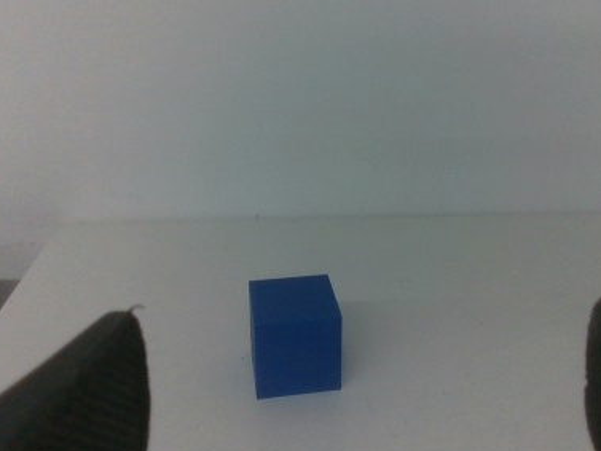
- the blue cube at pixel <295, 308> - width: 5.0 centimetres
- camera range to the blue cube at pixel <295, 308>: 41.8 centimetres
